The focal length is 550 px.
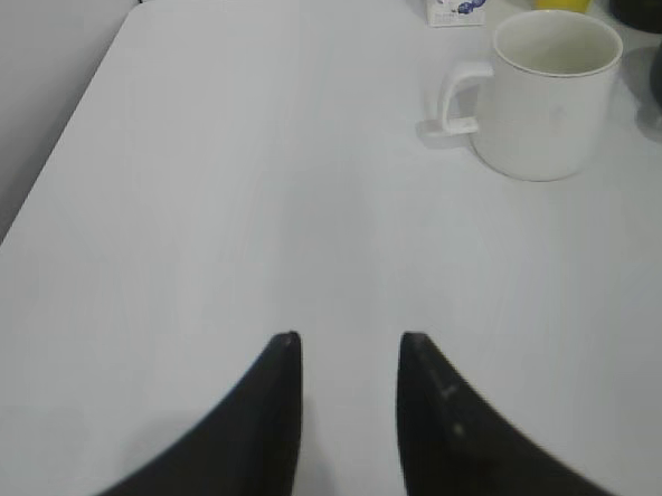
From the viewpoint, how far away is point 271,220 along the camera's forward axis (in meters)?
0.383

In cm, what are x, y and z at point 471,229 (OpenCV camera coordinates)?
(9.3, -1.2, 36.5)

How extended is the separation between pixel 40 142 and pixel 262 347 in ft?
0.983

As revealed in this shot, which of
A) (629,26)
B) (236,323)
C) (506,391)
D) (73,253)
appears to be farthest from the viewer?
(629,26)

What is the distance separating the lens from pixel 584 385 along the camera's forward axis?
292 mm

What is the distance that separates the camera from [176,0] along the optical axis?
1.986 feet

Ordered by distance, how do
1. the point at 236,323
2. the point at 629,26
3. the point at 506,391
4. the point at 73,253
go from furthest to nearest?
the point at 629,26, the point at 73,253, the point at 236,323, the point at 506,391

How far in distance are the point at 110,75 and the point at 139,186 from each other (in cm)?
16.6

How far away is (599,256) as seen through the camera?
34.4 centimetres

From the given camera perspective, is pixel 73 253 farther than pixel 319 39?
No

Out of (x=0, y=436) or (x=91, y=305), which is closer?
(x=0, y=436)

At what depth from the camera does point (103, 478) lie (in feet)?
0.922

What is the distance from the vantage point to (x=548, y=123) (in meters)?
0.357

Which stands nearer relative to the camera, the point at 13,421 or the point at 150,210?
the point at 13,421

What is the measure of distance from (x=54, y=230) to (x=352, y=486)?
270 millimetres

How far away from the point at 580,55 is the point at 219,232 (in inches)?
11.06

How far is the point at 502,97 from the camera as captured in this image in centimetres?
36.5

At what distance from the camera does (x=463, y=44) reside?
0.511 meters

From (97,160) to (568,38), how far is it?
365 mm

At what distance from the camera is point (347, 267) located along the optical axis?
353 millimetres

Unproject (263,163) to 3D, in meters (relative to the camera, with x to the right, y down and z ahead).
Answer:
(-0.052, -0.065, 0.422)

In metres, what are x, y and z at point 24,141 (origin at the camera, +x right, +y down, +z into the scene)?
(-0.253, -0.088, 0.456)

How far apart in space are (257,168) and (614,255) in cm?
25.2
